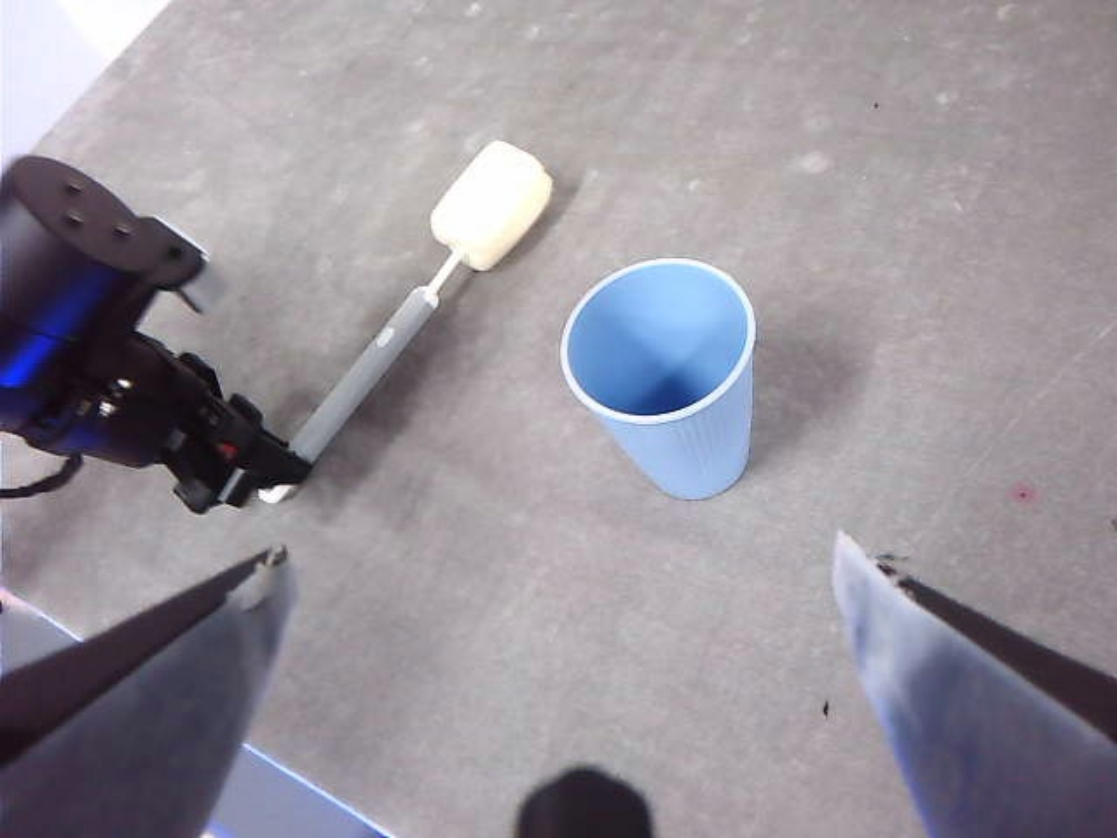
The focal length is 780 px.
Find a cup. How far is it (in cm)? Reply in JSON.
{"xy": [660, 336], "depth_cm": 38.7}
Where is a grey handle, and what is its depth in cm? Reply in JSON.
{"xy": [421, 304], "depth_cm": 50.2}
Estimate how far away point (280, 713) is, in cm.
41.3
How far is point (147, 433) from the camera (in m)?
0.377
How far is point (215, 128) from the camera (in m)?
0.716
